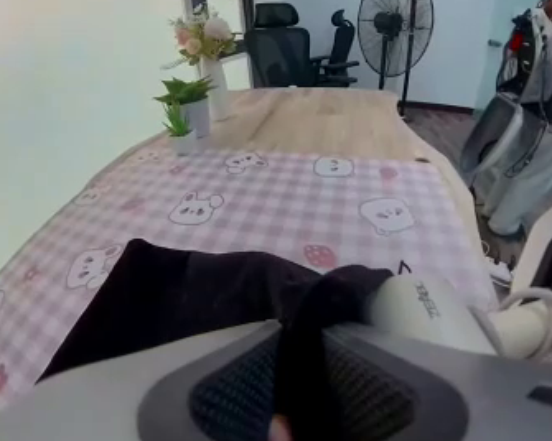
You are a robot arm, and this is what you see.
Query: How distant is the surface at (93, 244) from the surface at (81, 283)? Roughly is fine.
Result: 0.08 m
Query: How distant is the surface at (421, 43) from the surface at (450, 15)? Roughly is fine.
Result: 0.63 m
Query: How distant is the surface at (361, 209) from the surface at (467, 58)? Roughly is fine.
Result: 3.51 m
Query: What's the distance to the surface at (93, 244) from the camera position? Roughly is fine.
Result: 0.35 m
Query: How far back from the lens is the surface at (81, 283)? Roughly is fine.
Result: 0.30 m
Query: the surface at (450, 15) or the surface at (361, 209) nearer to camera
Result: the surface at (361, 209)
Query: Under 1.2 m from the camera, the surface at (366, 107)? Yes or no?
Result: yes
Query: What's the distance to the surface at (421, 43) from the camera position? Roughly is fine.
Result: 2.12 m
